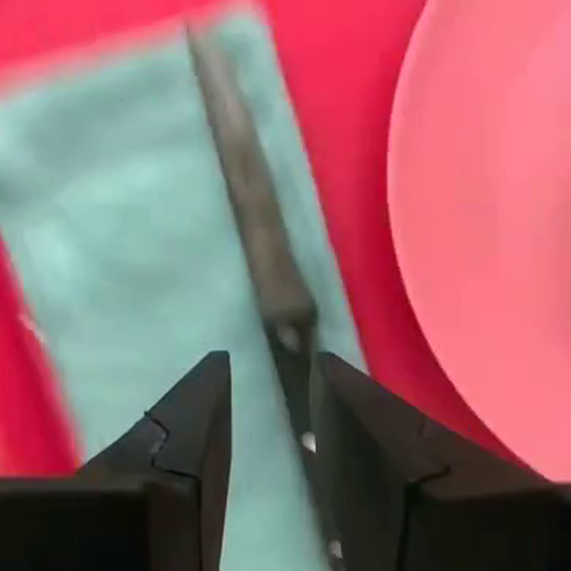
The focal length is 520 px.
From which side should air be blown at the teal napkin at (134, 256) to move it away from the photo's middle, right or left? Right
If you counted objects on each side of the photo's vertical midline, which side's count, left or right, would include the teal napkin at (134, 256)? Left
